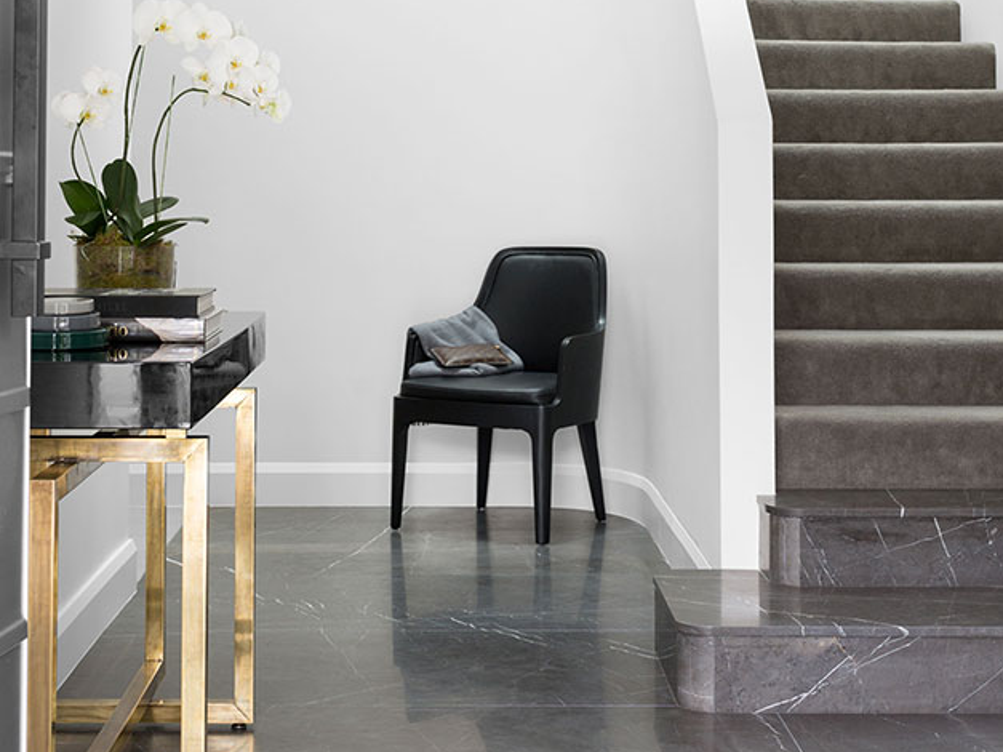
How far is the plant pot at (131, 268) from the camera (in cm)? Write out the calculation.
Endpoints: (75, 266), (175, 265)
Real size ≈ 17.4 cm
Size in the image = √((175 − 75)² + (266 − 265)²) = 100 px
Focal length ≈ 1570 px
Depth = focal length × real size / size in the image = 1570 × 17.4 / 100 = 273.2 cm
